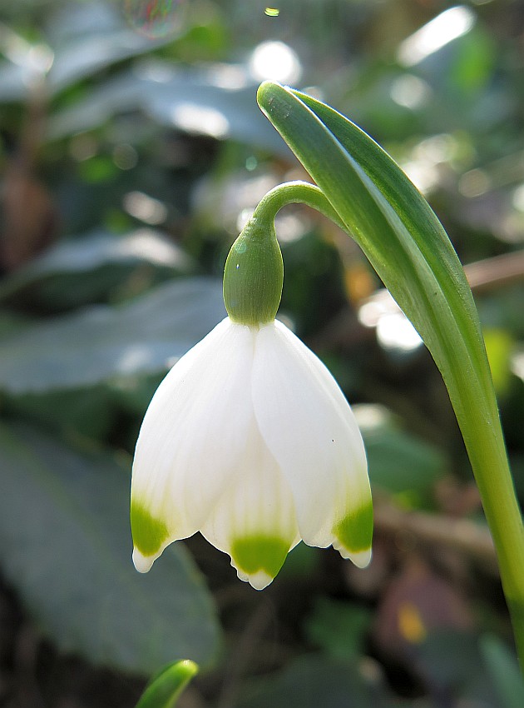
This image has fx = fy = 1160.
Query: The flower's pendulous shape at pixel (250, 436) — real length?
Result: 3.5cm.
Query: How far away does the flower's pendulous shape at pixel (250, 436) sit from the point where this was shot?
Result: 10.4cm.
Query: Does the white petal at pixel (193, 436) measure less than 2cm from side to side?
Result: Yes.
Query: What does the white petal at pixel (193, 436) measure lengthwise?
Result: 2.3cm.
Query: Please report the distance between the lens and the white petal at pixel (193, 436).
Result: 10.4cm.
